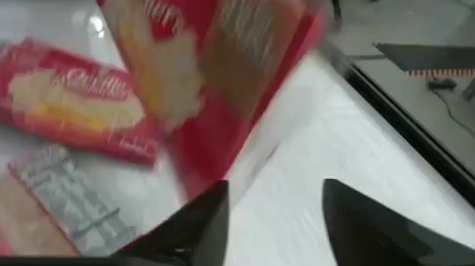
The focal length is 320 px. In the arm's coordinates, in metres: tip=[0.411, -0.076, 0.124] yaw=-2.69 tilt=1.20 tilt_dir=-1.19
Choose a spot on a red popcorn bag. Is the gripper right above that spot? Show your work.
Red popcorn bag: at (45, 91)
Going straight down, the gripper lands: below the picture
Offset right in the picture ~ -0.166 m
Offset up in the picture ~ 0.154 m
Picture right, in the arm's axes = (cos(yaw), sin(yaw)) = (cos(-2.69), sin(-2.69)) = (-0.900, -0.436)
Picture up, in the arm's axes = (-sin(yaw), cos(yaw)) = (0.436, -0.900)
Move = offset right * picture right + offset up * picture up = -0.166 * (-0.900, -0.436) + 0.154 * (0.436, -0.900) = (0.217, -0.066) m
New position = tip + move = (0.411, -0.076) + (0.217, -0.066) = (0.628, -0.142) m
Distance to move = sqrt(0.217**2 + (-0.066)**2) = 0.227 m
Lined up (within 0.02 m)? 0.227 >= 0.02, so no
